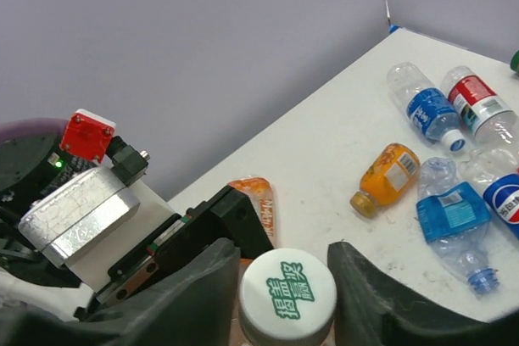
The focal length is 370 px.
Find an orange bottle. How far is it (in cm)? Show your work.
Location: (388, 179)
Edges: (359, 213), (411, 151)
Apparent size = sqrt((411 - 359)**2 + (213 - 151)**2) = 81 px
Physical size ~ 12.1 cm
Distance = focal length * physical size / apparent size = 370 * 12.1 / 81 = 55.3 cm
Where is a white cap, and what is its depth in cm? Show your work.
Location: (288, 291)
Edges: (240, 303), (335, 303)
Apparent size = 335 - 240 = 95 px
Physical size ~ 2.8 cm
Distance = focal length * physical size / apparent size = 370 * 2.8 / 95 = 10.9 cm
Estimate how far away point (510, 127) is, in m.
0.532
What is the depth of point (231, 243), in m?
0.137
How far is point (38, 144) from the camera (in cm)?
21.1
